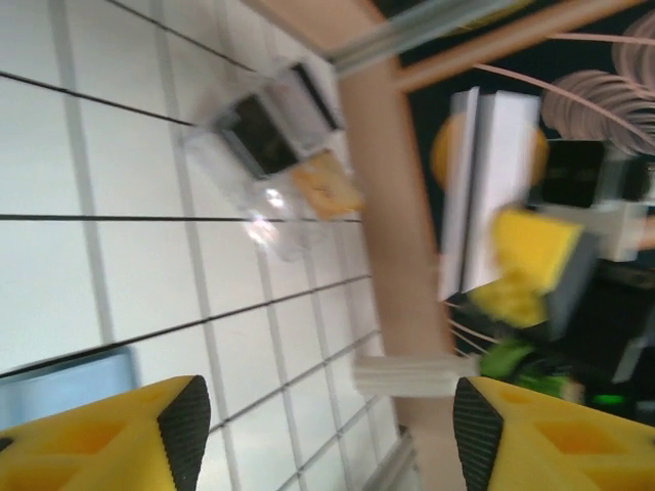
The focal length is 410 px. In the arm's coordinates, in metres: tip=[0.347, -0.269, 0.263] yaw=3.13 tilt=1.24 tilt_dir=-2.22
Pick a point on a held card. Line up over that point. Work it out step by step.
Held card: pixel (491, 195)
Spot straight below the gripper: left of the image
Error right in the image ≈ 0.081 m
Error up in the image ≈ 0.084 m
Image right, in the arm's axes = (cos(yaw), sin(yaw)) = (cos(3.13), sin(3.13)) = (-1.000, 0.012)
Image up, in the arm's axes = (-sin(yaw), cos(yaw)) = (-0.012, -1.000)
Move = error right × image right + error up × image up = 0.081 × (-1.000, 0.012) + 0.084 × (-0.012, -1.000) = (-0.082, -0.083) m
Goal = tip + move = (0.347, -0.269) + (-0.082, -0.083) = (0.265, -0.352) m
Length of the move = √((-0.082)² + (-0.083)²) = 0.117 m
Already lined up (within 0.02 m)? 0.117 ≥ 0.02, so no
